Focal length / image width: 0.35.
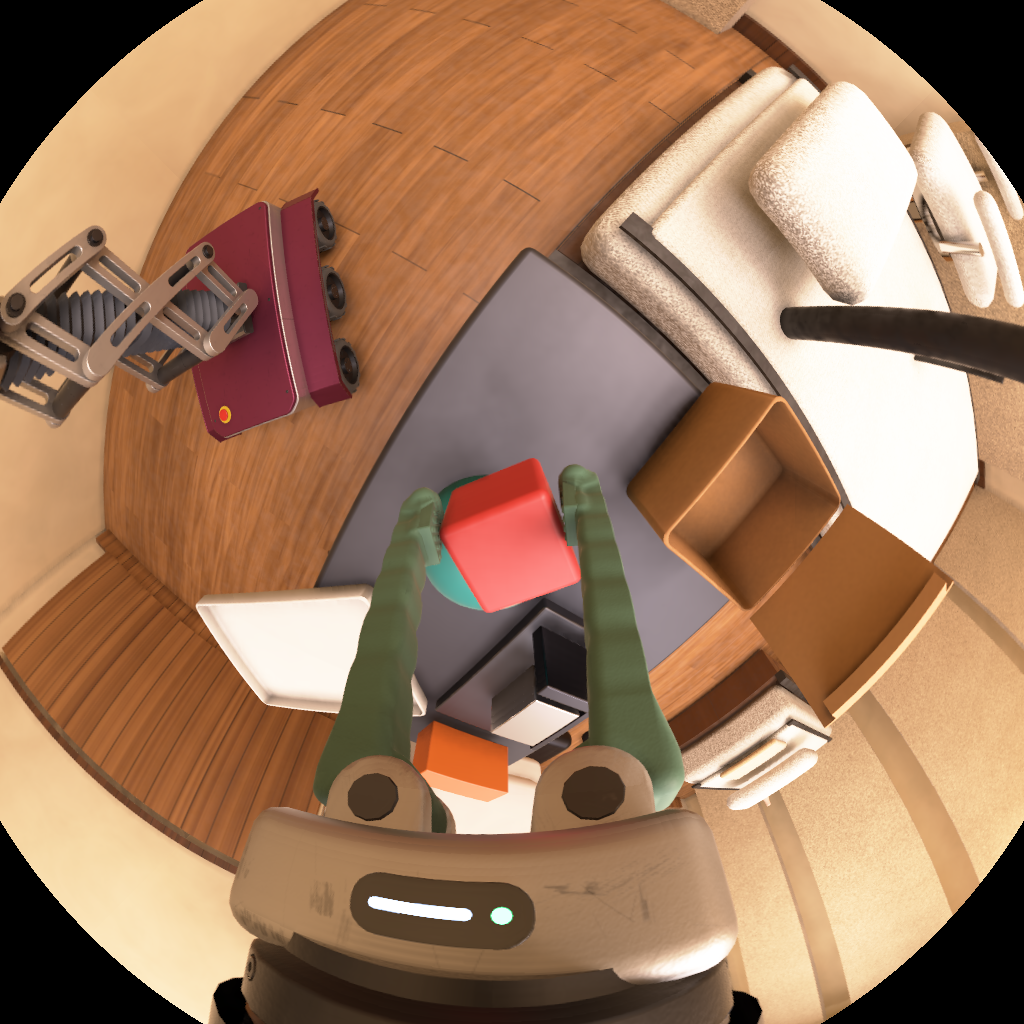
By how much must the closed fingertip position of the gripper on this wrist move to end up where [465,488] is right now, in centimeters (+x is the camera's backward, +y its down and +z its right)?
(-0.8, -0.7, -1.8)

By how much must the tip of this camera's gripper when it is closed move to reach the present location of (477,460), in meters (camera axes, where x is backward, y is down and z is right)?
(-0.115, -0.037, -0.022)

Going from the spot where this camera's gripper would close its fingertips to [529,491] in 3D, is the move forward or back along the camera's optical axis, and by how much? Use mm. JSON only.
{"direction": "back", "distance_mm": 29}

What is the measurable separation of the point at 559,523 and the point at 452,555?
1.86 inches

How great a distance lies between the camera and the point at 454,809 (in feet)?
3.134

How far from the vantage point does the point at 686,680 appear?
1.579m

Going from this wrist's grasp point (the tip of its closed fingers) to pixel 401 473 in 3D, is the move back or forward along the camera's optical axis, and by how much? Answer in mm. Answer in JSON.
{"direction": "forward", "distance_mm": 118}

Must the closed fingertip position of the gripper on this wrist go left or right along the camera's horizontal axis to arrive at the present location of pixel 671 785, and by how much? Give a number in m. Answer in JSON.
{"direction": "right", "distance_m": 0.030}

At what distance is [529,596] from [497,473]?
0.208ft

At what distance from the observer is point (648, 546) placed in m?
0.325

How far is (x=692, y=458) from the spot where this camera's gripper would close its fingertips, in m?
0.149

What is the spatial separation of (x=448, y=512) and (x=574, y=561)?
6.0 centimetres

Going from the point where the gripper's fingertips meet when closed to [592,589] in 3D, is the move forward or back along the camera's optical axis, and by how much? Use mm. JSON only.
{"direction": "back", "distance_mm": 84}

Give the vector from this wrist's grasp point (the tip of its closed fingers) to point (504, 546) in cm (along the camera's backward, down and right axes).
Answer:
(2.3, 2.0, 0.2)

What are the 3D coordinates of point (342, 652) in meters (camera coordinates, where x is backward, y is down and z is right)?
(-0.377, 0.168, -0.203)

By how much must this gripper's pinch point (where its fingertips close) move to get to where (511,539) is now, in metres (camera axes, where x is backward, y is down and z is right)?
(0.025, 0.016, 0.005)

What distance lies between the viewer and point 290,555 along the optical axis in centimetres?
122.8

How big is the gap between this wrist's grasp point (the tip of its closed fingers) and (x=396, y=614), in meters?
0.092

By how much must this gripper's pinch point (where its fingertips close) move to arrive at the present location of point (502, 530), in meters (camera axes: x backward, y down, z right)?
(0.027, 0.013, 0.002)

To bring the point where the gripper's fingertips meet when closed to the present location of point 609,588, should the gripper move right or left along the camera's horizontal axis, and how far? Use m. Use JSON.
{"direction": "right", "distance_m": 0.030}
